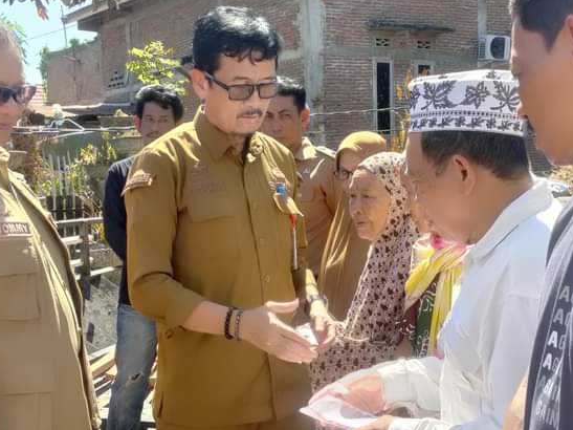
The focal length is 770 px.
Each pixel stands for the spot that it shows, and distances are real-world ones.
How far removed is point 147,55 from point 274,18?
3.17 m

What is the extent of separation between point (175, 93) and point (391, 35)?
13.2m

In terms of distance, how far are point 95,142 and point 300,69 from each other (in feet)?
17.5

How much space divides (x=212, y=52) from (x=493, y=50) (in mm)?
17067

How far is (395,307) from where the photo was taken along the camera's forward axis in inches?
111

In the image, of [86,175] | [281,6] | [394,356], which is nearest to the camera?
[394,356]

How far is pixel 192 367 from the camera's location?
2.43 metres

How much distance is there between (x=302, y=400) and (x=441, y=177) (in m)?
1.04

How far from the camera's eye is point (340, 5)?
16.7 metres

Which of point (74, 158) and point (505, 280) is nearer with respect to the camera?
point (505, 280)

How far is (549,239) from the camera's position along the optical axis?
1.55 m

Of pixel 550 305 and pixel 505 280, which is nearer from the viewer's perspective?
pixel 550 305

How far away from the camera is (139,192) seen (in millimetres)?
2394

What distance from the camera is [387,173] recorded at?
2991 mm

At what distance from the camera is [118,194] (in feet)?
14.3

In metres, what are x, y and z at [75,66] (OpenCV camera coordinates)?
(-7.17, -5.02, 26.95)

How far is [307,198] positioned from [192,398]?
87.4 inches

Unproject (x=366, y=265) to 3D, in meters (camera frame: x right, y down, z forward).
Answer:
(0.32, 0.20, 3.05)

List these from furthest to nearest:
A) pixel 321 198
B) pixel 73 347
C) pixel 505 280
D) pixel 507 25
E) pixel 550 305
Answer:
1. pixel 507 25
2. pixel 321 198
3. pixel 73 347
4. pixel 505 280
5. pixel 550 305

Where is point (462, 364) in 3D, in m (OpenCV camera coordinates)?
(0.40, 0.34, 1.72)

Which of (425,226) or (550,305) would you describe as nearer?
(550,305)

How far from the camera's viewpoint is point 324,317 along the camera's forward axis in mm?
2687

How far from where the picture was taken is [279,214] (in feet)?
8.67
